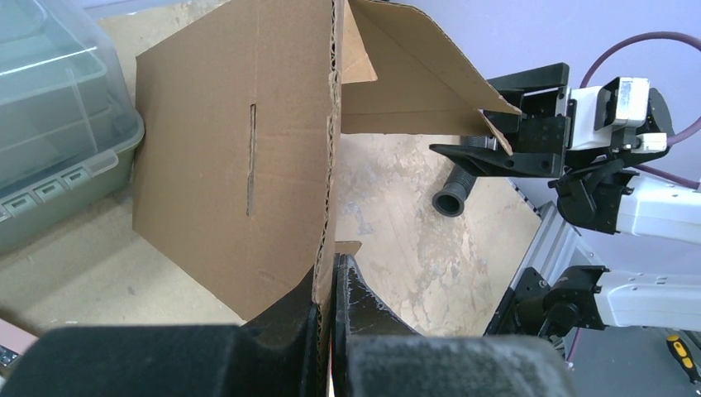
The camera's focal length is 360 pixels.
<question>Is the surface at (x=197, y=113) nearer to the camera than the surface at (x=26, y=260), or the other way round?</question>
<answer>The closer one is the surface at (x=197, y=113).</answer>
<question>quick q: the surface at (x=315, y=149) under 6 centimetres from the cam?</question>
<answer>No.</answer>
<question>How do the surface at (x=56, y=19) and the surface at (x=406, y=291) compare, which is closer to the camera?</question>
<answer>The surface at (x=56, y=19) is in front.</answer>
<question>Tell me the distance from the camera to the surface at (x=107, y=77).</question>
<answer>Its depth is about 26.3 centimetres.</answer>
